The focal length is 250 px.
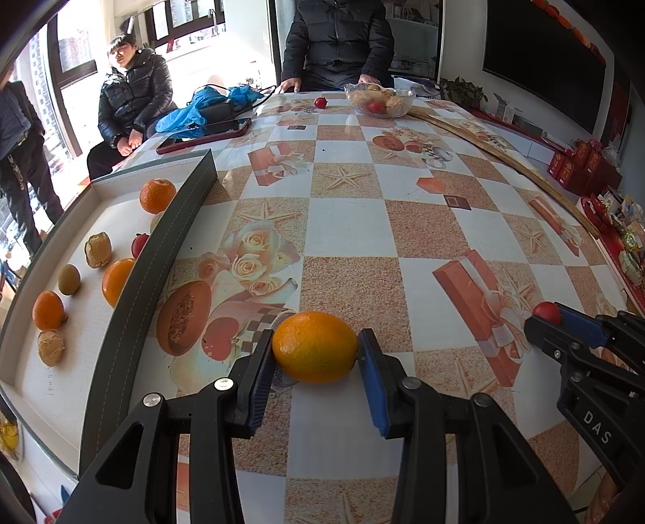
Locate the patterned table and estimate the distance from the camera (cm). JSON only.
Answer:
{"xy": [351, 226], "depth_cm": 17.9}

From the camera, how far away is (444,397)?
0.070 metres

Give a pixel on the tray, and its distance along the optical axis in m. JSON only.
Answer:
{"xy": [121, 322], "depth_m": 0.104}

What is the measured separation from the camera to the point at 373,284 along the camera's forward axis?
0.485 feet

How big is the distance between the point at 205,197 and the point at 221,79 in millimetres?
1308

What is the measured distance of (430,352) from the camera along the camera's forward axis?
120 millimetres

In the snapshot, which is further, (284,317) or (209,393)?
(284,317)

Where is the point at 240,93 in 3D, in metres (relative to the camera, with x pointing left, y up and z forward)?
(0.159, 0.377, 0.397)

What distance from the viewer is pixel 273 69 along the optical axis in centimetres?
106.6

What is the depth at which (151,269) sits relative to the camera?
0.448ft

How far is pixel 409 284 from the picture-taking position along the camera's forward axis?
147 mm

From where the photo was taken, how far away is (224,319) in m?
0.135

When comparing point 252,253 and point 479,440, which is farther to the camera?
point 252,253

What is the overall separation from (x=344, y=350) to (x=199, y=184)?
0.192m

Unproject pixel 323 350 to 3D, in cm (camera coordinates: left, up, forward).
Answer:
(-0.3, -3.0, 9.5)

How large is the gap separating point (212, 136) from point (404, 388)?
388 mm

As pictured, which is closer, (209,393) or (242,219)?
(209,393)

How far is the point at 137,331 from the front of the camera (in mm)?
120

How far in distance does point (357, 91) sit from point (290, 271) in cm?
35.0
